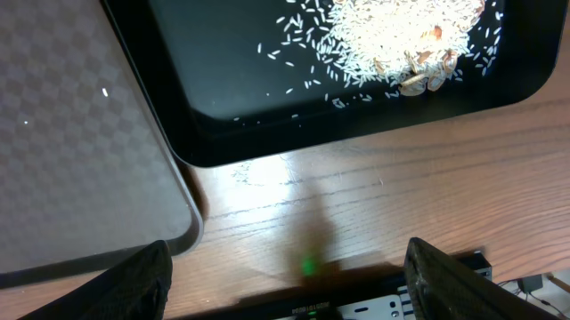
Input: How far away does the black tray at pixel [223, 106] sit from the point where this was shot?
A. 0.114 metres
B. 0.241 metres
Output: B
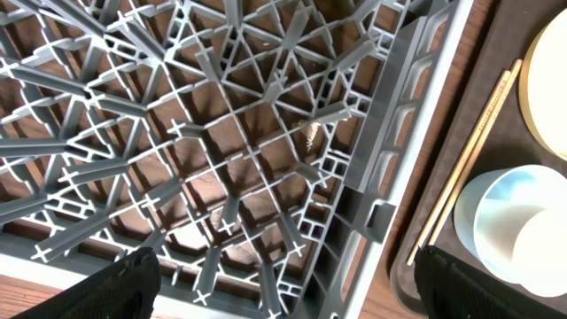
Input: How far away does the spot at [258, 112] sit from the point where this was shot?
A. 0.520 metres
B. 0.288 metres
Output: B
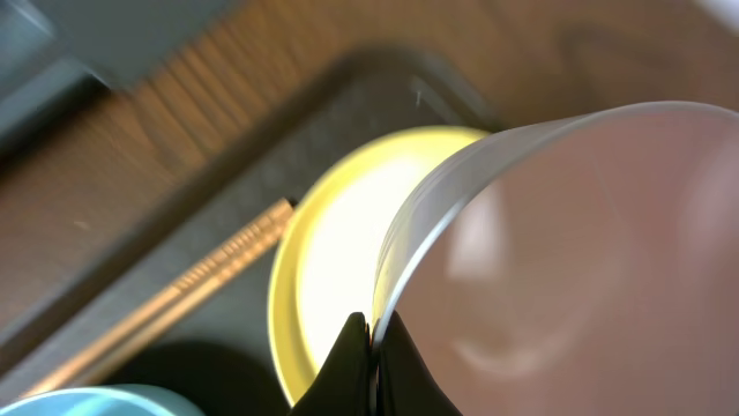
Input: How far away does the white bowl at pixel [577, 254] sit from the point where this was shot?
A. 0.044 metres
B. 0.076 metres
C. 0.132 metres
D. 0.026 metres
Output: C
